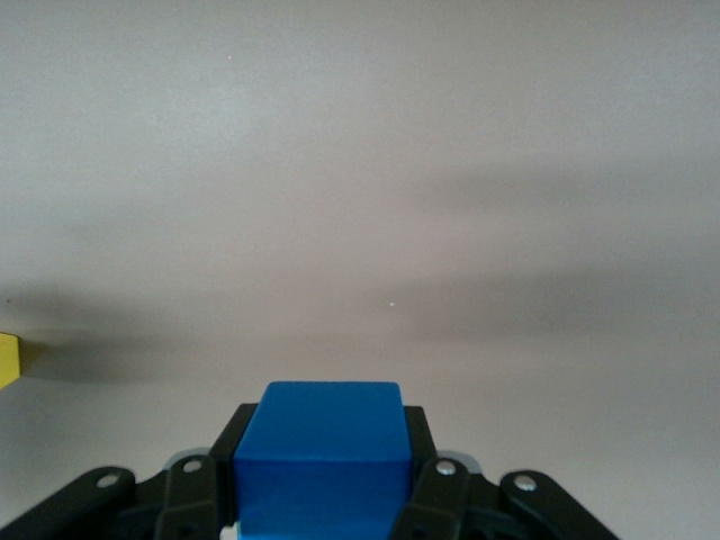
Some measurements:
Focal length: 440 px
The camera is 37.6 cm above the table.
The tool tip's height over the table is 23.9 cm.
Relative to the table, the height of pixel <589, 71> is 0.0 cm.
